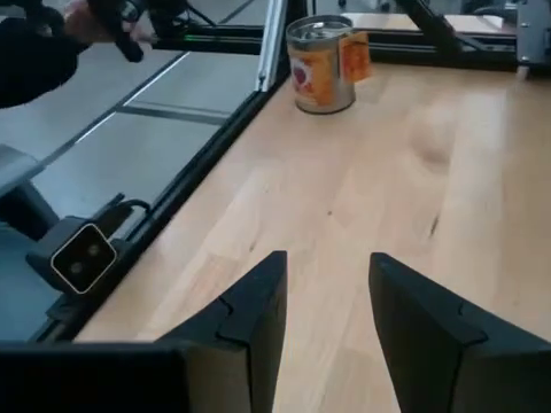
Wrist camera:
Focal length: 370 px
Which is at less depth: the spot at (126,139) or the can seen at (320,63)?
The can seen at (320,63), it seems.
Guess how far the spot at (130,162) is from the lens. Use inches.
Looks like 72.8 in.
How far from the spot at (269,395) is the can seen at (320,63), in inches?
roughly 14.8 in
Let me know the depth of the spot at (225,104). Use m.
2.102 m from the camera.
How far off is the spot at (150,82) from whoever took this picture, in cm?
I'd estimate 248.5 cm.
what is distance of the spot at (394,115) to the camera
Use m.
Roughly 0.420 m from the viewpoint.
